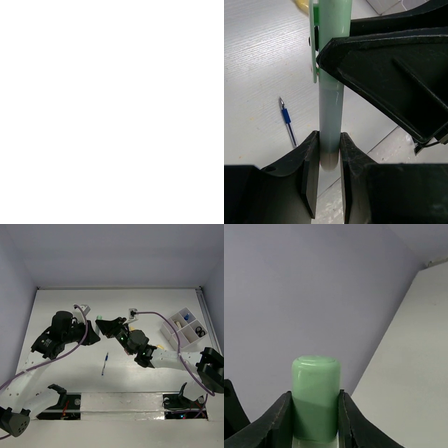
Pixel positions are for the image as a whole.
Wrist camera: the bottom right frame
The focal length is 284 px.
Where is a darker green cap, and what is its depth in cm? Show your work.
Location: (315, 384)
Edge pixels: (316, 356), (316, 441)
Size in the image = 441 - 356 = 85 px
Physical size: about 4.1 cm
Depth = focal length * physical size / size in the image = 284 * 4.1 / 85 = 13.7 cm
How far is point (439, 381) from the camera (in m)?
0.476
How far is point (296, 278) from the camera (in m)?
0.641
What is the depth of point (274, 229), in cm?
61.6
